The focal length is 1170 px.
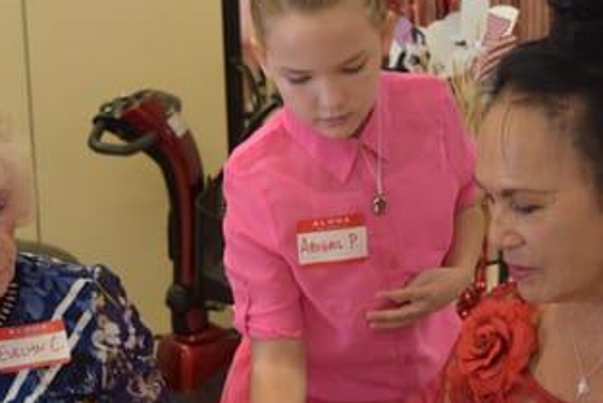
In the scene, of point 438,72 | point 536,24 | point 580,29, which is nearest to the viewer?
point 580,29

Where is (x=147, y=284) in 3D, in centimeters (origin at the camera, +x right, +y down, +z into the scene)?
(-59, 32, 454)

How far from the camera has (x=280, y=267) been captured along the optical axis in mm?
1997

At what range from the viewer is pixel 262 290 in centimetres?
199

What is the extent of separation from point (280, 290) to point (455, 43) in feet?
6.41

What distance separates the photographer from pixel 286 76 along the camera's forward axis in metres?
1.84

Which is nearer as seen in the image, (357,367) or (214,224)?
(357,367)

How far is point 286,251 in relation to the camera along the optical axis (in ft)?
6.51

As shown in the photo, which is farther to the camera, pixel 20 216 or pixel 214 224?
pixel 214 224

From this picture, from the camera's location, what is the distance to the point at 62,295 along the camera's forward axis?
1.95 m

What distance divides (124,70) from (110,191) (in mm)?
454

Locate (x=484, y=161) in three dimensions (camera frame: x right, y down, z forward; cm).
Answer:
(25, -5, 157)

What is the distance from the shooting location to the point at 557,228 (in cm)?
150

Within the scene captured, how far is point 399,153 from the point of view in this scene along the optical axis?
2076 millimetres

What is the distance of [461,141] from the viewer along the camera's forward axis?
218 centimetres

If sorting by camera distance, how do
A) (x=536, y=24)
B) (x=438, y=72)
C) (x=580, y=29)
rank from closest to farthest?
1. (x=580, y=29)
2. (x=438, y=72)
3. (x=536, y=24)

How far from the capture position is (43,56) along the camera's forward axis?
4315 millimetres

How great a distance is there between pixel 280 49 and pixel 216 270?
2191mm

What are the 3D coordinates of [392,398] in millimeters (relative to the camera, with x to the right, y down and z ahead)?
(165, 358, 2120)

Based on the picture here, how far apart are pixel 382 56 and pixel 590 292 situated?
577mm

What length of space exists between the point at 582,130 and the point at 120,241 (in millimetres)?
3173

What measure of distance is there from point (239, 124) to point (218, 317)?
0.77 metres

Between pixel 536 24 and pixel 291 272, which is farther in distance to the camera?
pixel 536 24
